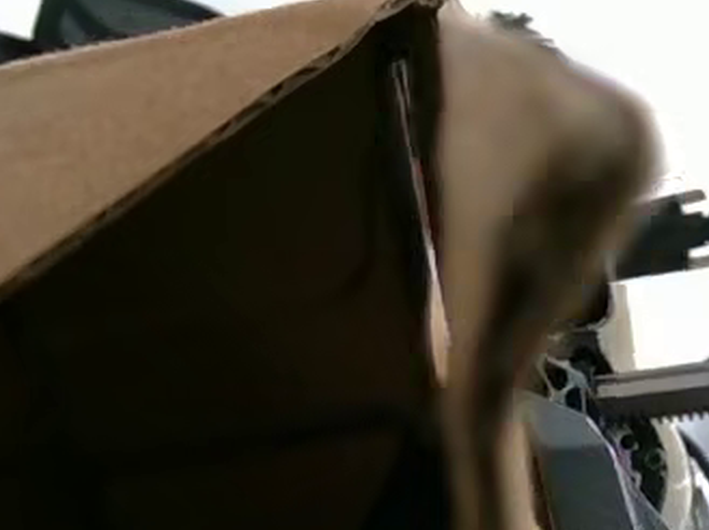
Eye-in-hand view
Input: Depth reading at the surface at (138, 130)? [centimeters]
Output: 6
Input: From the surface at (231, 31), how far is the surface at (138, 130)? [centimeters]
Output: 1
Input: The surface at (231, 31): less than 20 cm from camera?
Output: Yes
